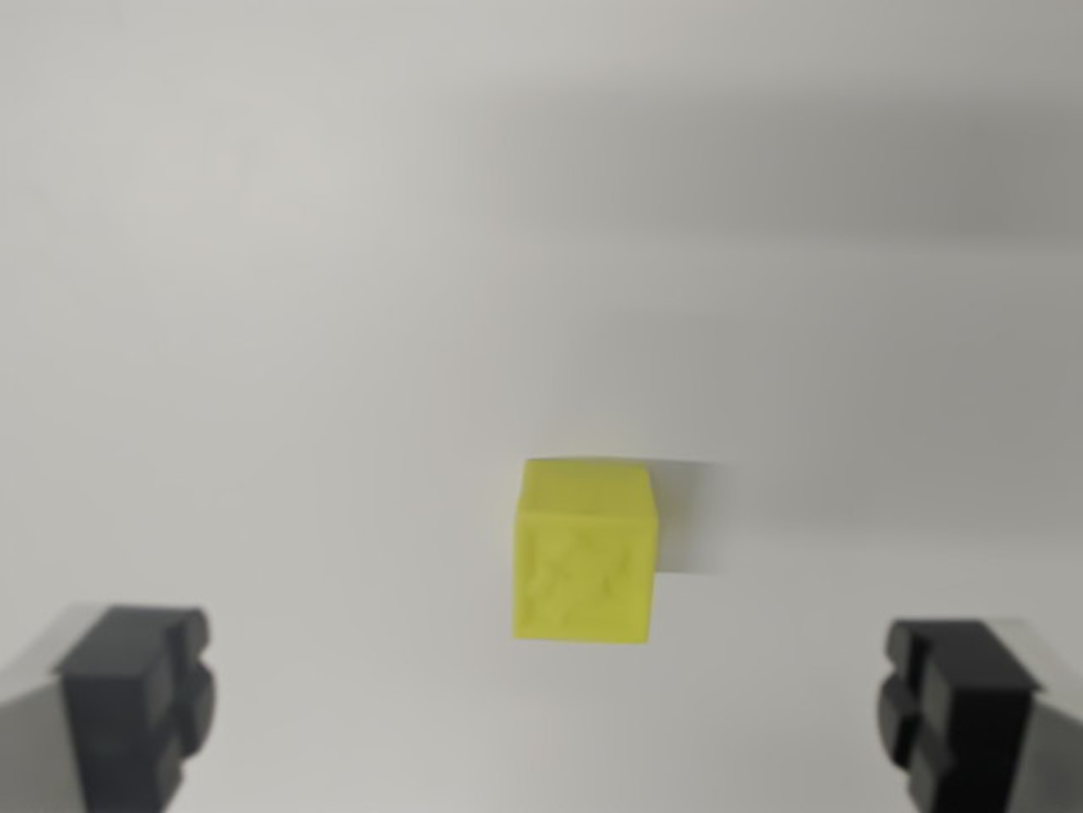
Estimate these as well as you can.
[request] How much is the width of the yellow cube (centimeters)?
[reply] Looks like 5.3 cm.
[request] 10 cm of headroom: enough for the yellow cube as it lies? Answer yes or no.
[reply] Yes
